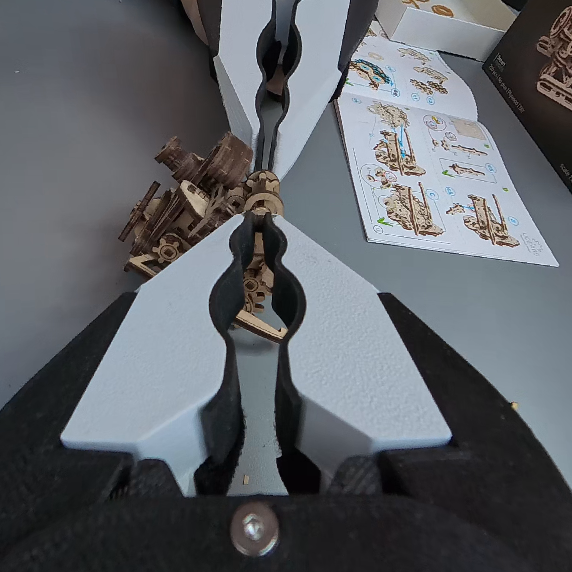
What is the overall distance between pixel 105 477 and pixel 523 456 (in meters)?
0.063

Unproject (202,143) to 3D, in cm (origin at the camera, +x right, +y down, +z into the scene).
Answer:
(-5.3, -9.0, 24.0)

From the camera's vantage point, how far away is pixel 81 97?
228mm

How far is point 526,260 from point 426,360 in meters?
0.237

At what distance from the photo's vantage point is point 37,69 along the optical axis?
228mm

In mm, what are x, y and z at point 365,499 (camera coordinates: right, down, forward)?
(10, 27, 57)

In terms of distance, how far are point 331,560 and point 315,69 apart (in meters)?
0.185

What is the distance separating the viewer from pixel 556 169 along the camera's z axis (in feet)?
1.156

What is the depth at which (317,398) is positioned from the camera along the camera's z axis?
2.88 inches

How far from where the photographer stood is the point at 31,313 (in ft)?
0.526

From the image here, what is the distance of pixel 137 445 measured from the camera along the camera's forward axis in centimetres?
6.5

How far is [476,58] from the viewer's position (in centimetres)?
43.1

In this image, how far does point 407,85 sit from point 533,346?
236mm

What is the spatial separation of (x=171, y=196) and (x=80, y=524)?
0.130m

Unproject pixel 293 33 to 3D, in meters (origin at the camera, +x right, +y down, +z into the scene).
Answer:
(0.003, -0.124, 0.186)

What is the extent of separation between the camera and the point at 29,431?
66 mm

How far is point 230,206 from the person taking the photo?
6.13 inches
